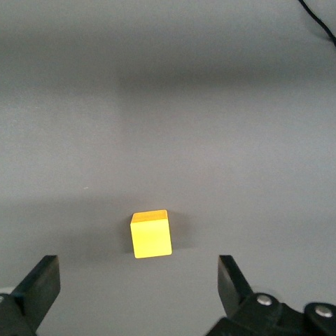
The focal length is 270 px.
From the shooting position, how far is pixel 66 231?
403 millimetres

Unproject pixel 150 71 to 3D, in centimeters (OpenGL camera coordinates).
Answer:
(-2.5, 13.7, -38.4)

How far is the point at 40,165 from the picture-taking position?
0.391 m

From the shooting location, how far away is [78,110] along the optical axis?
385 millimetres

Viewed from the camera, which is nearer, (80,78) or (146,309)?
(80,78)

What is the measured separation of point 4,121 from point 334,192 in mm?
499

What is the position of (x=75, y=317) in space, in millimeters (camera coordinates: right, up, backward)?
(-147, -239, -419)

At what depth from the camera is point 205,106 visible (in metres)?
0.393

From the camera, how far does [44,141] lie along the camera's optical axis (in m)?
0.388

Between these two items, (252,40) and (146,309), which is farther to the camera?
(146,309)

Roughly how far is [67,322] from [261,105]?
1.469 ft

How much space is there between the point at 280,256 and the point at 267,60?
0.950ft

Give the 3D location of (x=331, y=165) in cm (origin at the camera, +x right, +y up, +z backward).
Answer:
(23.9, 0.5, -41.0)

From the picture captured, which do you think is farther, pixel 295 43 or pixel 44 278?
pixel 295 43

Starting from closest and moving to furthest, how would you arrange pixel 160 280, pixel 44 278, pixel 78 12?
pixel 44 278 → pixel 78 12 → pixel 160 280

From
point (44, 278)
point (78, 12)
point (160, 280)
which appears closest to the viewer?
point (44, 278)

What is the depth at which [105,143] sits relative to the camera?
0.392 meters

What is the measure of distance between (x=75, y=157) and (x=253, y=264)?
31.4 centimetres

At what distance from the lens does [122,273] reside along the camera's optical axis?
414 mm

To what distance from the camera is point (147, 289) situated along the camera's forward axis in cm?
41.9

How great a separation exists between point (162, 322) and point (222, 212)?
0.201 m

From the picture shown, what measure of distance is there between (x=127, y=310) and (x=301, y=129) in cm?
38.1

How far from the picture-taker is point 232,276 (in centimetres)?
12.5
